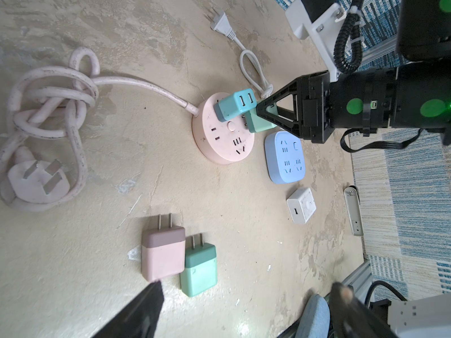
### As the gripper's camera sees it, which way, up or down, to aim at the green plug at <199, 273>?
Looks like down.

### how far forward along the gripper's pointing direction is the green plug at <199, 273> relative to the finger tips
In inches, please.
3.4 inches more.

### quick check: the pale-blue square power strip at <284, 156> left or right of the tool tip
Right!

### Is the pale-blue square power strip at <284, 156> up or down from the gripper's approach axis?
Go down.

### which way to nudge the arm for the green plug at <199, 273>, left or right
Easy: left.

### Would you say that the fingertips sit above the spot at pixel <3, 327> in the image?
Yes.

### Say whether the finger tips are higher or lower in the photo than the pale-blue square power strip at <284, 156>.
In the photo, the finger tips appear lower than the pale-blue square power strip at <284, 156>.

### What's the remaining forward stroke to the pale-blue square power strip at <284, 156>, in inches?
10.8 inches ahead.

